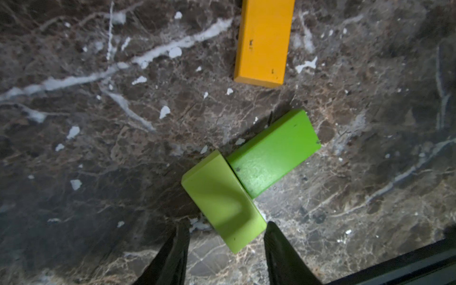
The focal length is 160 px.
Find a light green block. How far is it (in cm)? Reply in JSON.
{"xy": [211, 184], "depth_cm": 10.0}
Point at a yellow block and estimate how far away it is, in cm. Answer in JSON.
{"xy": [265, 29], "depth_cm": 9.5}
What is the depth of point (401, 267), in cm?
15.7
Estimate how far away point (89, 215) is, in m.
0.104
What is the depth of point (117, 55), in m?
0.096
